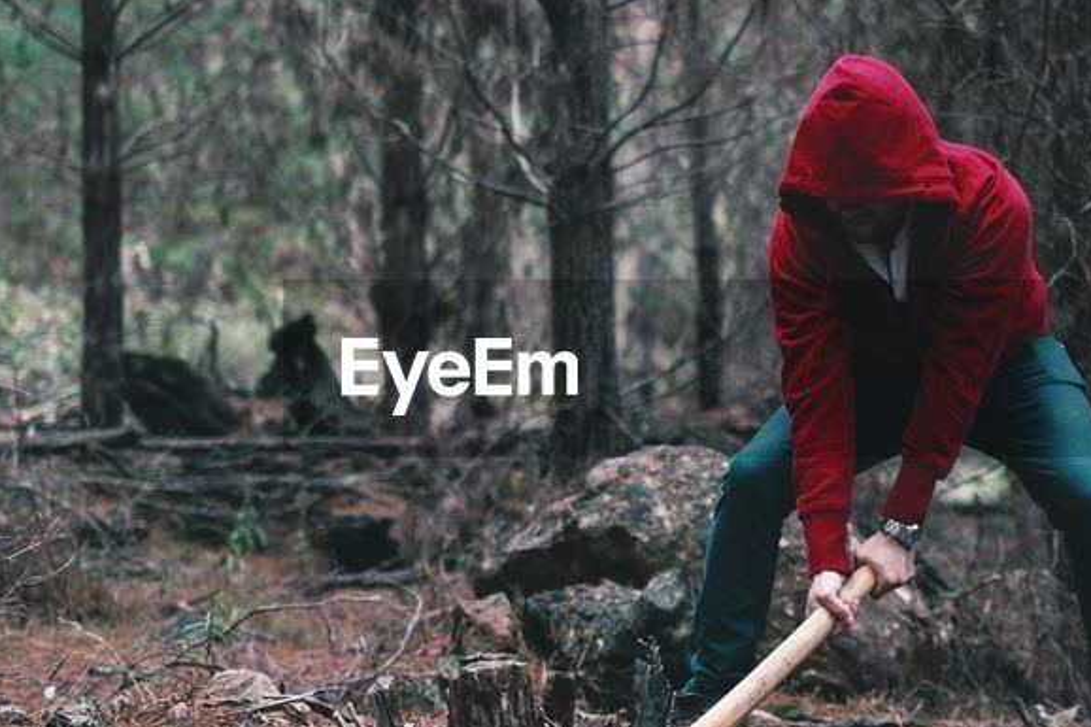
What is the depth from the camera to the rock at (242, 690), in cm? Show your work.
Edges: (204, 688), (281, 691)
Real span across the line of sight ≈ 19.1 cm
Span in the image = sqrt((281 - 204)^2 + (691 - 688)^2) = 77 px
Focal length ≈ 1960 px
Depth = focal length * real span / span in the image = 1960 * 19.1 / 77 = 486.2 cm
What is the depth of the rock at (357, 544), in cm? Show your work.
Edges: (310, 544), (402, 544)
Real span across the line of sight ≈ 38.7 cm
Span in the image = 402 - 310 = 92 px
Depth = focal length * real span / span in the image = 1960 * 38.7 / 92 = 824.5 cm
